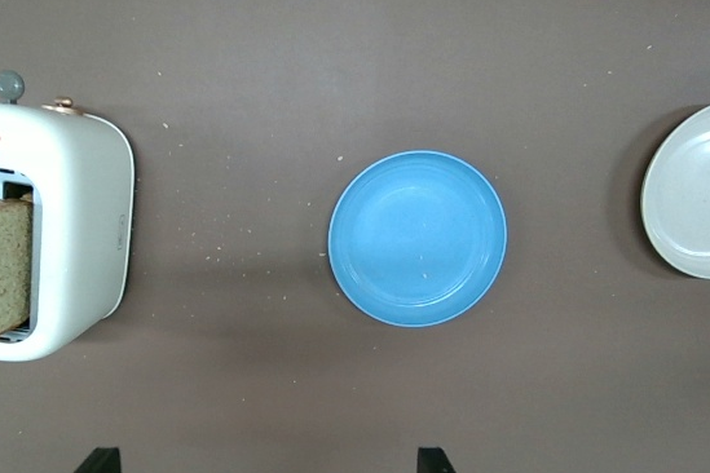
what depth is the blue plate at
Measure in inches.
About 22.5 inches
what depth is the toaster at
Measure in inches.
About 16.0 inches
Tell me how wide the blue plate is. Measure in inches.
About 7.8 inches
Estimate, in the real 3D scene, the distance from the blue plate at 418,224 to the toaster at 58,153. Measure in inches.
About 14.6 inches
